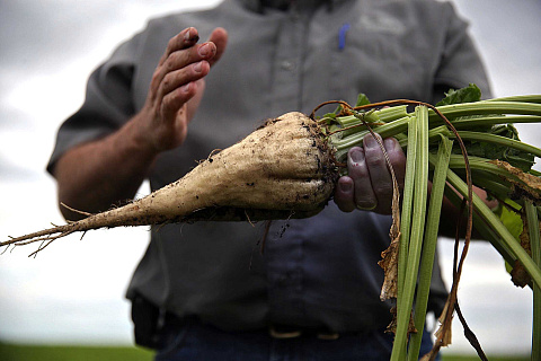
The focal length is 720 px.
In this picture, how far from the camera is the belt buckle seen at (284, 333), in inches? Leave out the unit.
36.0
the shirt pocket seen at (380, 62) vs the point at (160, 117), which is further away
shirt pocket seen at (380, 62)
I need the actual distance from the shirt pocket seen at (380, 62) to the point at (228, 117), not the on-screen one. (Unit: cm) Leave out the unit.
21.9
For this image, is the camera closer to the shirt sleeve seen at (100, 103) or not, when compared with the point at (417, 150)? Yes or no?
no
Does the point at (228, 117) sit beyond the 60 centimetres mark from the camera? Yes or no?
yes
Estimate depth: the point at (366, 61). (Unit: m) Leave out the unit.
0.970
